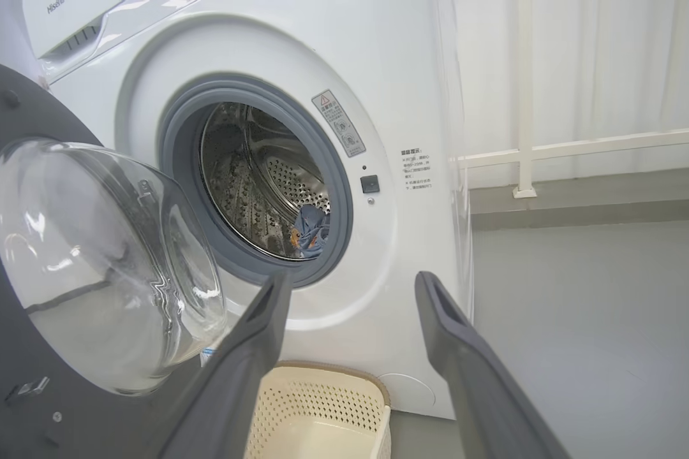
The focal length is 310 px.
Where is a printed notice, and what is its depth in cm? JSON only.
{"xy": [326, 102], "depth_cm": 35.7}
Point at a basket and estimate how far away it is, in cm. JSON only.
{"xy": [323, 403], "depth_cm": 57.9}
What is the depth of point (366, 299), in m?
0.462
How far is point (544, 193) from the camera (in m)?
1.041
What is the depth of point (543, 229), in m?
0.974
